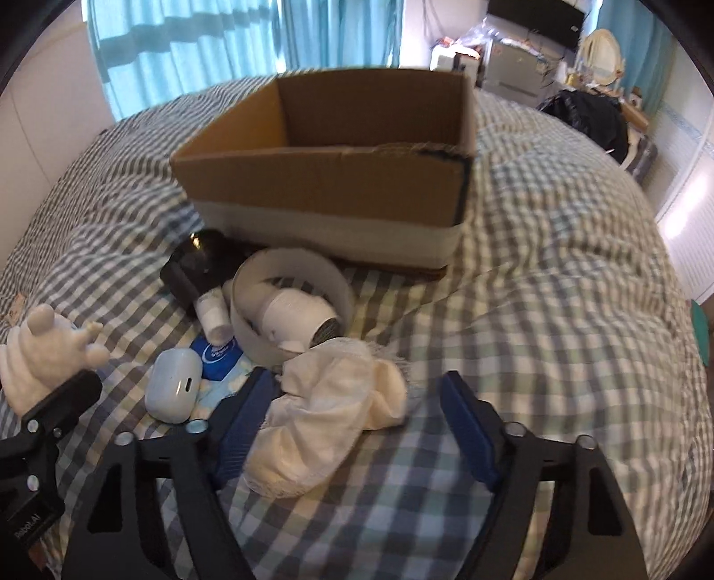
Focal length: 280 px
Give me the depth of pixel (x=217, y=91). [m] 0.44
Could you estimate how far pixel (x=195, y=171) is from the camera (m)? 0.15
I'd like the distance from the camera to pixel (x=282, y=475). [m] 0.09
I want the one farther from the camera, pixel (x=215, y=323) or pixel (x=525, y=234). pixel (x=525, y=234)
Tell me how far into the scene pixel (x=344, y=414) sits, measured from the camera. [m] 0.10
